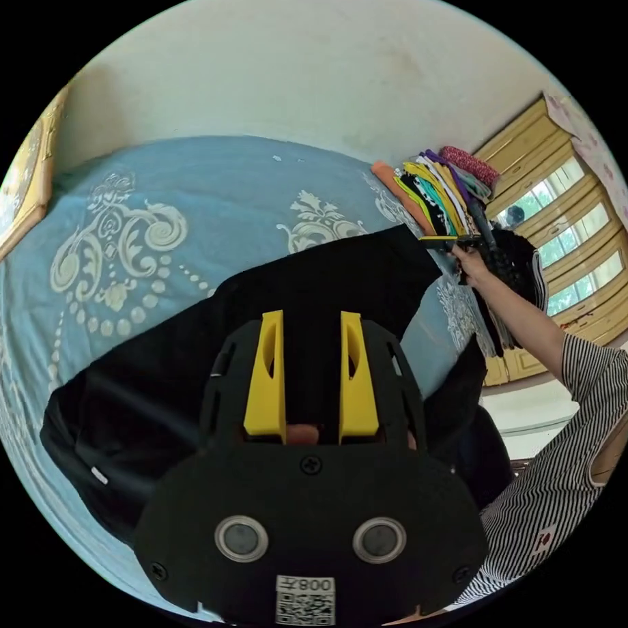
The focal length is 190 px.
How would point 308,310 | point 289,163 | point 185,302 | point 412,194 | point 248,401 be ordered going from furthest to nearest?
1. point 412,194
2. point 289,163
3. point 308,310
4. point 185,302
5. point 248,401

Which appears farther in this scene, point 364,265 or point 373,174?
point 373,174

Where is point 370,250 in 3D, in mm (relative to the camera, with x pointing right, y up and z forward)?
(121, 134, 386)

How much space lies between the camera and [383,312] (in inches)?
12.92

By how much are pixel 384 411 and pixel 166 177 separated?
43.3cm

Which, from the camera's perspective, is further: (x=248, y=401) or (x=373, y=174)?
(x=373, y=174)

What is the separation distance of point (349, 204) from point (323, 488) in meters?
0.515

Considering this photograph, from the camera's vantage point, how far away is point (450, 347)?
0.417m

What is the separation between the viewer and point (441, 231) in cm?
56.6

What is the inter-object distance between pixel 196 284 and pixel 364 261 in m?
0.293

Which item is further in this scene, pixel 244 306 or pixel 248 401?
pixel 244 306

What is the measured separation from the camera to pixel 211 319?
0.636 ft

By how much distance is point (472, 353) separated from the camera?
0.460 meters

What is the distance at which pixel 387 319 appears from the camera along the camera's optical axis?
32.7cm

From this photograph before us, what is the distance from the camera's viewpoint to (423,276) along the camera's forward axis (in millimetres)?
459

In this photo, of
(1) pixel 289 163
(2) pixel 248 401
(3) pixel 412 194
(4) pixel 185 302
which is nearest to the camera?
(2) pixel 248 401

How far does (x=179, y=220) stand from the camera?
218 millimetres

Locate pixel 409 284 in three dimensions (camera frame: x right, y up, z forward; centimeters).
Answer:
(22.0, 6.7, 40.7)

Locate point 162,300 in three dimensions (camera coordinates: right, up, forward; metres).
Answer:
(-0.174, 0.018, 0.181)

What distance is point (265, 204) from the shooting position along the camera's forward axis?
0.301m

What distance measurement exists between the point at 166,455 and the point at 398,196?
2.921 ft

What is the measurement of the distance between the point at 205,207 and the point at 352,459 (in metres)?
0.341

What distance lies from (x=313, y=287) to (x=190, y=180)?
29.2cm
